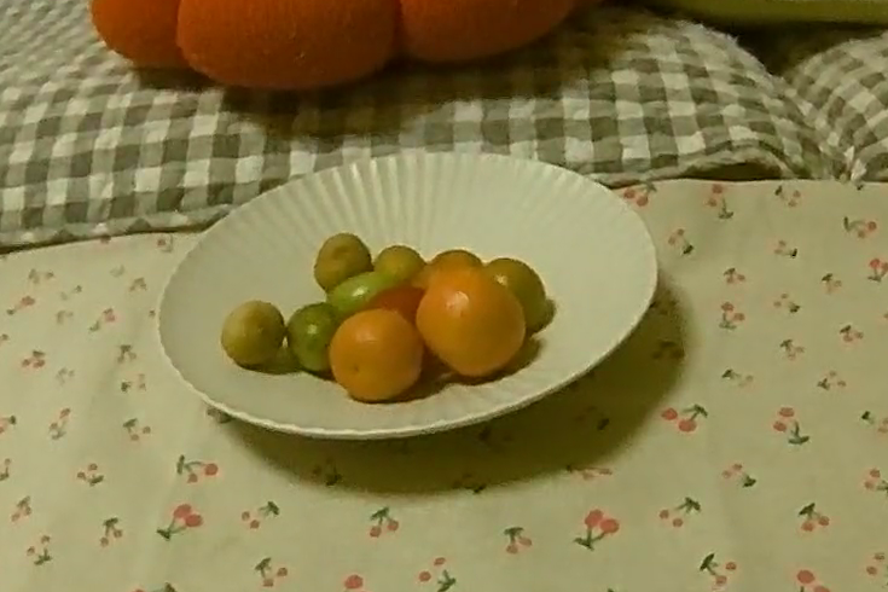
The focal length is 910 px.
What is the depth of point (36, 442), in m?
0.386
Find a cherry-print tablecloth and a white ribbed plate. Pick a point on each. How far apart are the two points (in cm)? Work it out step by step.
Cherry-print tablecloth: pixel (820, 479), depth ≈ 31.0 cm
White ribbed plate: pixel (518, 213), depth ≈ 43.4 cm
Difference across the image ≈ 15.6 cm
Depth difference = 43.4 - 31.0 = 12.4 cm
Straight-line distance = sqrt(difference across the image^2 + depth difference^2) = sqrt(15.6^2 + 12.4^2) = 19.9 cm
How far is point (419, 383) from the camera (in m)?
0.360
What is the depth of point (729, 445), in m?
0.331
